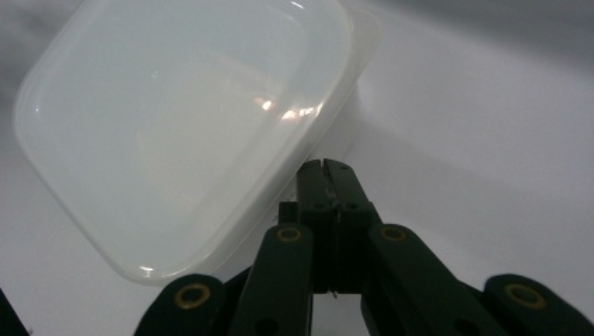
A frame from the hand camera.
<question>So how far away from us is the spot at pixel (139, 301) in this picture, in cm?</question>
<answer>That's 17 cm.</answer>
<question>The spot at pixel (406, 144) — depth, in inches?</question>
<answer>6 in or so.</answer>
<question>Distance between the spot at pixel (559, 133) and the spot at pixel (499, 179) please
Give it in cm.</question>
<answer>Looks like 3 cm.</answer>
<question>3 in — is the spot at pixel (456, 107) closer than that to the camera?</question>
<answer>nope</answer>
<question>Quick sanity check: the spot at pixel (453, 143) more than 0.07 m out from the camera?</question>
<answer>yep</answer>
